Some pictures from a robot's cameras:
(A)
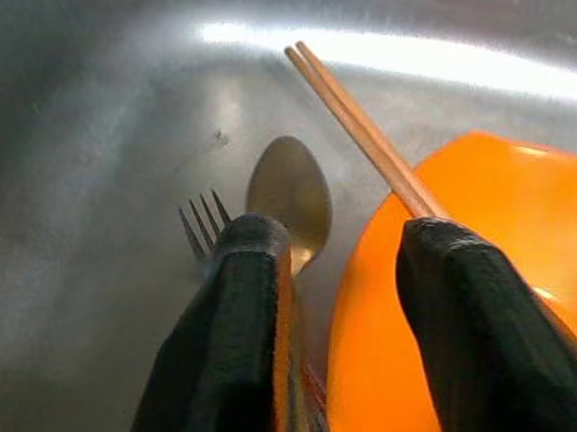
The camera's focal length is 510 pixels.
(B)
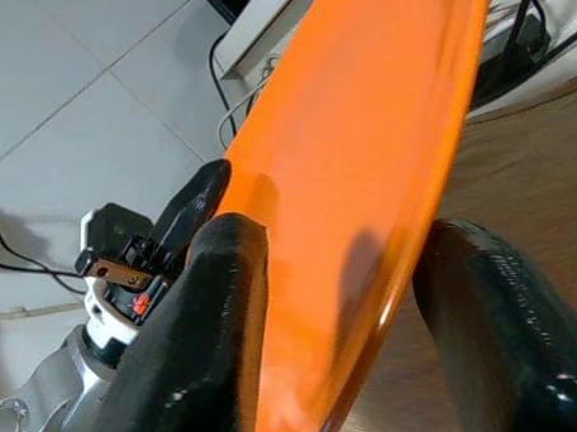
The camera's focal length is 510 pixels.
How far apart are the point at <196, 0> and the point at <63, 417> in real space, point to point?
29.6 in

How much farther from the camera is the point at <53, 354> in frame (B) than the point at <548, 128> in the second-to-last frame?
2.1 in

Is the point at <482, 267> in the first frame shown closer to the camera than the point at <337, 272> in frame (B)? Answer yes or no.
yes

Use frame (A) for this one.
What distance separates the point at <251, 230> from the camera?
3.5 in

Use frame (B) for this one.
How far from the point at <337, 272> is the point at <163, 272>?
7.3 in

